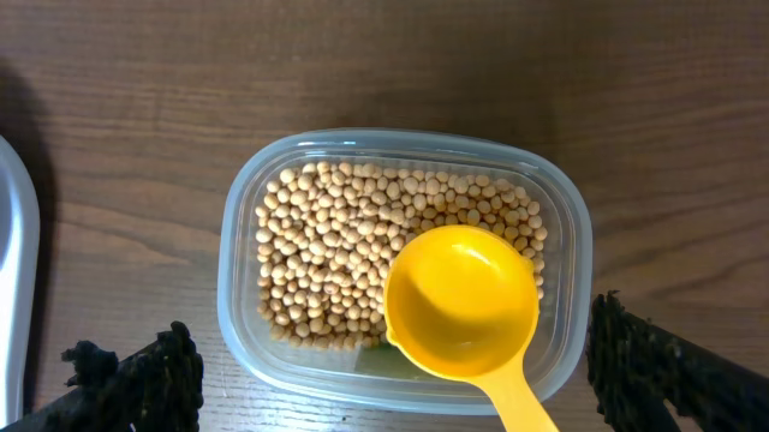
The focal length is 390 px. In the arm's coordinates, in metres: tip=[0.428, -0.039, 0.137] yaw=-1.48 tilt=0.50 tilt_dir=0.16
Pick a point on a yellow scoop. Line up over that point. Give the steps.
Yellow scoop: at (460, 289)
Spot straight below the gripper: (387, 304)
Offset right in the picture ≈ 0.033 m
Offset up in the picture ≈ 0.007 m
Picture right, in the arm's axes = (cos(yaw), sin(yaw)) = (cos(-1.48), sin(-1.48)) = (0.091, -0.996)
Picture up, in the arm's axes = (-sin(yaw), cos(yaw)) = (0.996, 0.091)
Move = offset right * picture right + offset up * picture up = 0.033 * (0.091, -0.996) + 0.007 * (0.996, 0.091) = (0.010, -0.032) m
Goal = tip + move = (0.428, -0.039) + (0.010, -0.032) = (0.438, -0.071) m
Distance to move = sqrt(0.010^2 + (-0.032)^2) = 0.034 m
Lined up before the move (within 0.02 m)? 0.034 >= 0.02, so no
